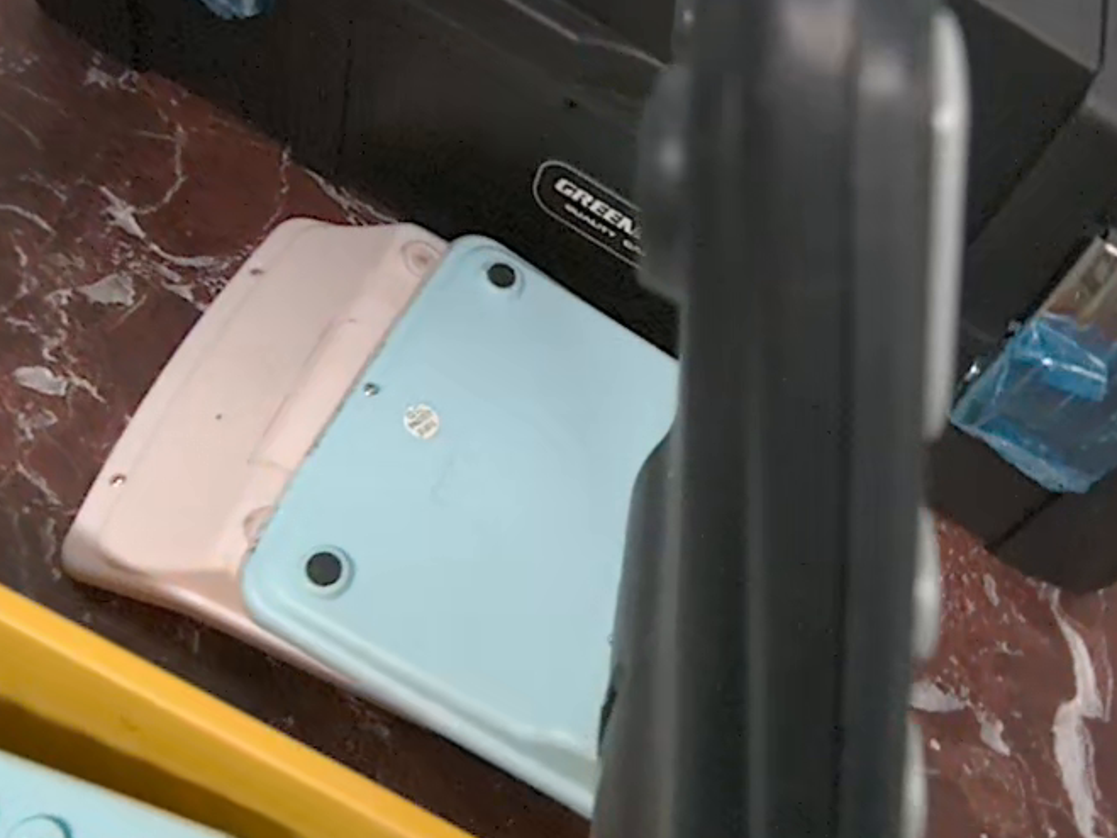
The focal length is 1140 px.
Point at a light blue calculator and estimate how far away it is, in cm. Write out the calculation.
Location: (439, 548)
Edges: (398, 709), (639, 340)
Size in pixels = sqrt((639 - 398)^2 + (709 - 340)^2) = 441 px
True size: about 11.2 cm
Distance = focal length * true size / size in pixels = 1140 * 11.2 / 441 = 29.0 cm
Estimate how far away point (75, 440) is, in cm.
30.2
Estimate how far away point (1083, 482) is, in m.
0.316
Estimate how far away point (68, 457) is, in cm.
30.0
